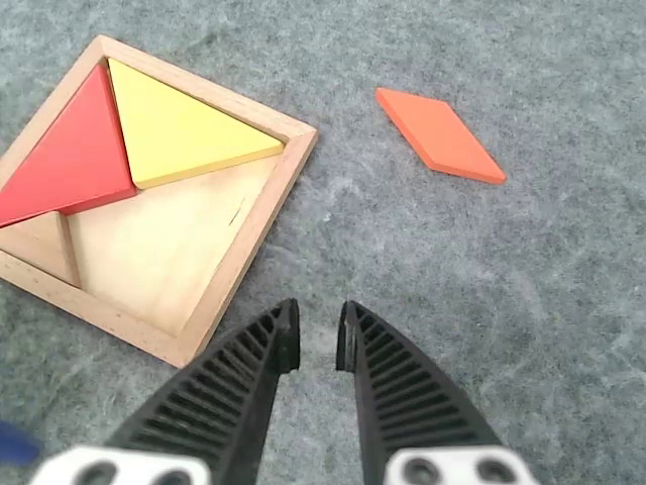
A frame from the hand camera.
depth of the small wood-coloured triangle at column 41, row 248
20 centimetres
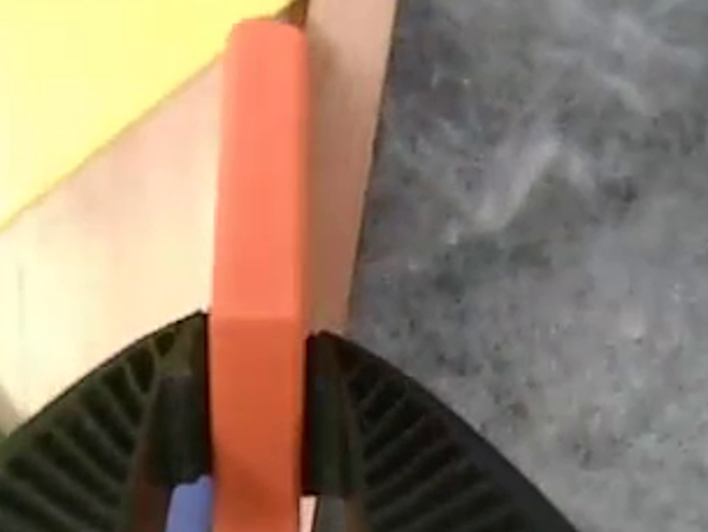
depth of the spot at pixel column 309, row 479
12 centimetres
